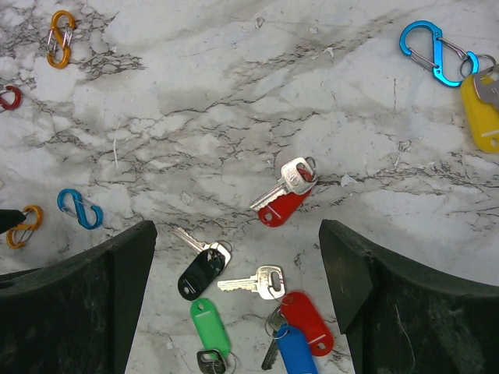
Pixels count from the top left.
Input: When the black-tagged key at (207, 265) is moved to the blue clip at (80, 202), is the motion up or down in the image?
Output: up
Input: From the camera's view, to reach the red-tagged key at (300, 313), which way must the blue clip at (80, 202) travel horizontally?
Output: right
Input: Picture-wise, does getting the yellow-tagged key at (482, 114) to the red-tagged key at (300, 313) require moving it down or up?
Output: down
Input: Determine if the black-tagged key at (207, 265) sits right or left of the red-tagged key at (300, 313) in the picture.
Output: left
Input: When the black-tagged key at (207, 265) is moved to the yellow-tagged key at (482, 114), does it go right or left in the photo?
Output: right
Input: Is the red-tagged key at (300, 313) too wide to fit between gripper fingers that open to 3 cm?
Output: no
